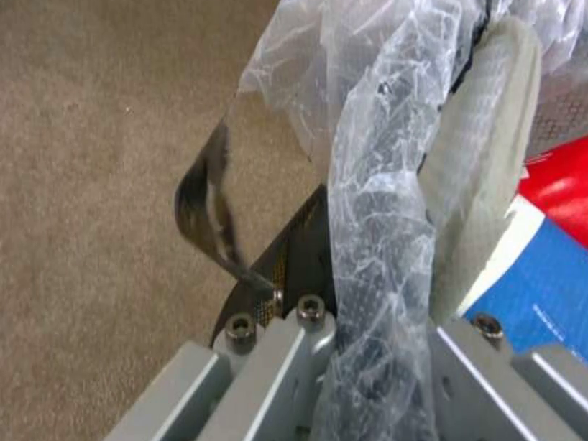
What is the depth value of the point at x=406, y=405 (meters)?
0.094 m
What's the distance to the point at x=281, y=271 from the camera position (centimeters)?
12.9 cm
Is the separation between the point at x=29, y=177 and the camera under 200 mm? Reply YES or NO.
NO
